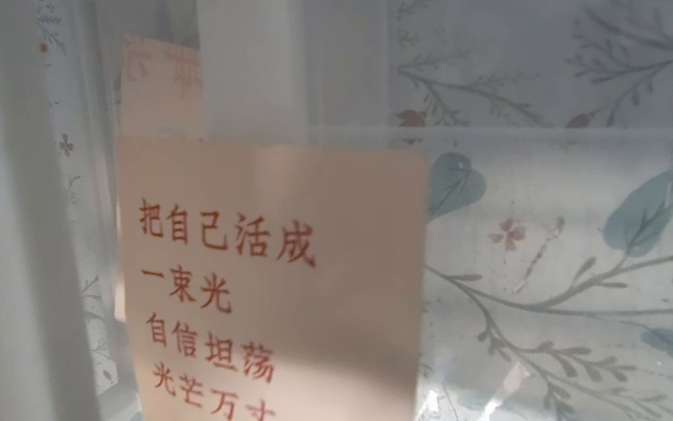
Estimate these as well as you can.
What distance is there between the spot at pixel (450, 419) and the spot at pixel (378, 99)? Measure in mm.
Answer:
About 121 millimetres, straight-line.
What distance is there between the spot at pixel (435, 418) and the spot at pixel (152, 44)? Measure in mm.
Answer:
About 200 millimetres, straight-line.
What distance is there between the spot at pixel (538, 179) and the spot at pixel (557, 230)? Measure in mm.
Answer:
About 17 millimetres, straight-line.
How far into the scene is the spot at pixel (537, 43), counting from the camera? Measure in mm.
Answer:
I'd estimate 148 millimetres.
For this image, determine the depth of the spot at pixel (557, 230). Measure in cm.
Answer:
Its depth is about 15.4 centimetres.
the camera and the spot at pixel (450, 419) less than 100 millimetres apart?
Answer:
No.
